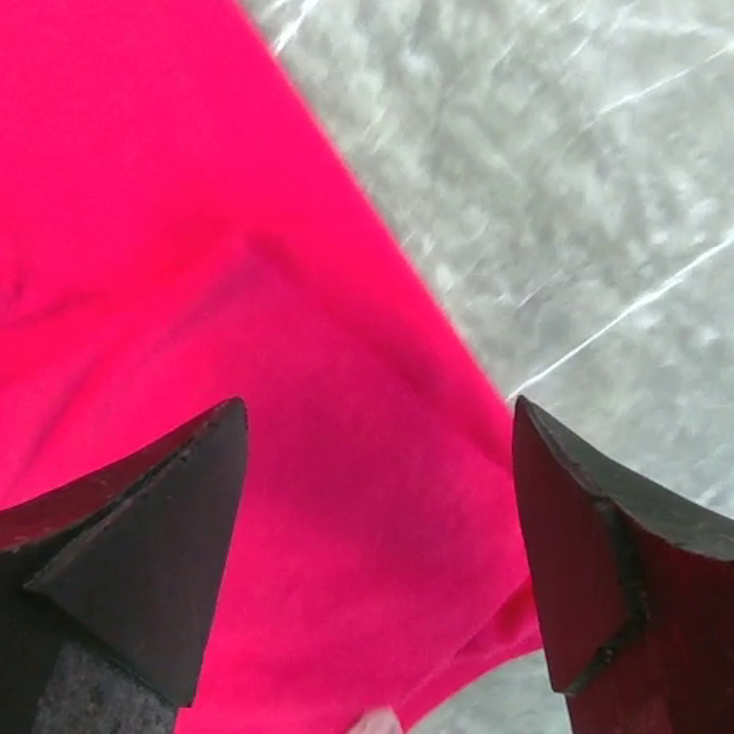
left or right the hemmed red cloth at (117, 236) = left
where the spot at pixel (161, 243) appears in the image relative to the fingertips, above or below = above
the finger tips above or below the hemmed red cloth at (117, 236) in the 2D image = below
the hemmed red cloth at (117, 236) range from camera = 16.5 centimeters
